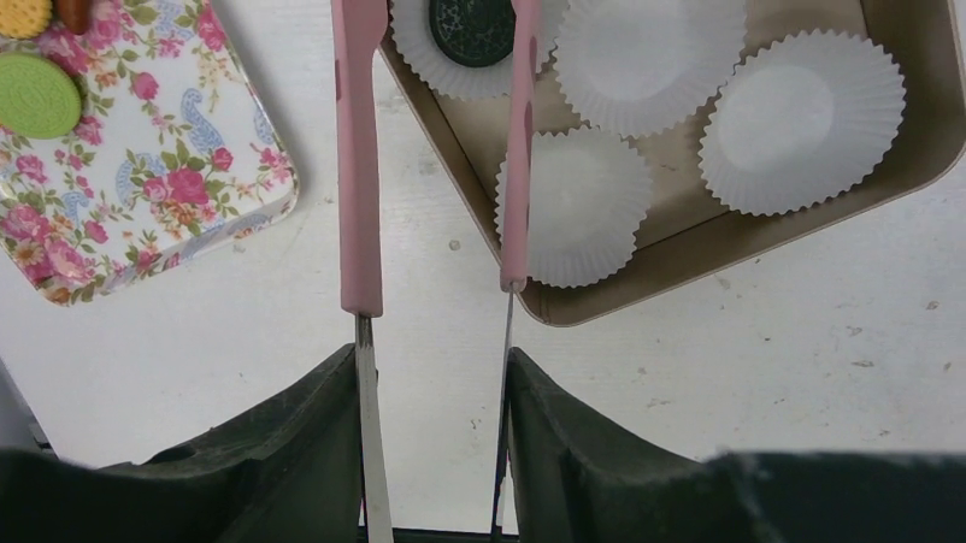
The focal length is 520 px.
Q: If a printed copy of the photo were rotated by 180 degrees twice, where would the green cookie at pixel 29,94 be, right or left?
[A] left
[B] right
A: [A]
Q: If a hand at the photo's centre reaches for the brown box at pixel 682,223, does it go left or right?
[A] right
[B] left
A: [A]
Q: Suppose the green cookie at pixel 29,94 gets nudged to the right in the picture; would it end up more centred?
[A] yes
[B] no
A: [A]
